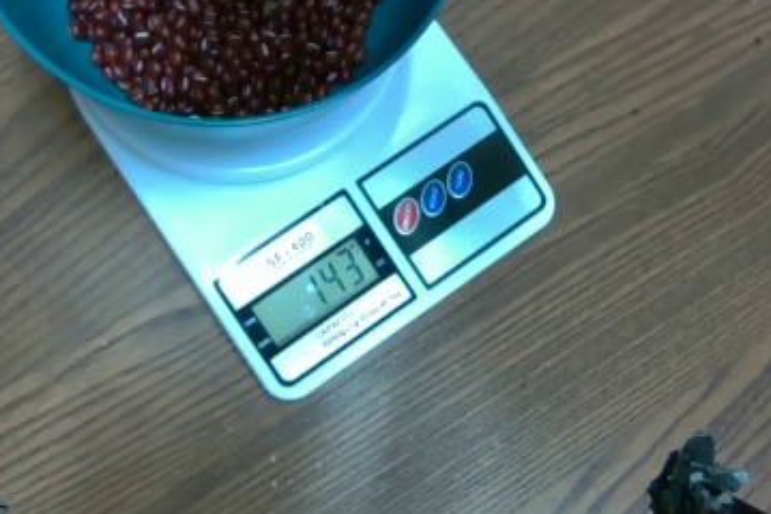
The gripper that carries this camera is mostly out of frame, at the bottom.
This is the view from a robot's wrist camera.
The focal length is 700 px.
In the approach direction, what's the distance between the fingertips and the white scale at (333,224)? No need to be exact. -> About 199 mm, forward only.
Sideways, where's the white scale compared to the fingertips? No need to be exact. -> Estimate: 2 mm to the right.
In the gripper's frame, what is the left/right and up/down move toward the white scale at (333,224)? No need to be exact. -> Shift 2 mm to the right and 43 mm down.
